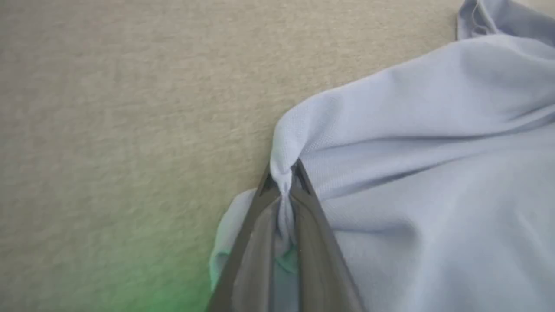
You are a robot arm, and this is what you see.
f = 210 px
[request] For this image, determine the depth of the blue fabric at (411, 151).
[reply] about 11.0cm
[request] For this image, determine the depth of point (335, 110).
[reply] about 10.0cm
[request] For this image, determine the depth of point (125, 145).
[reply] about 8.7cm
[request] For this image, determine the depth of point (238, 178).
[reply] about 9.2cm
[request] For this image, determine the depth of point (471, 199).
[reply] about 10.6cm
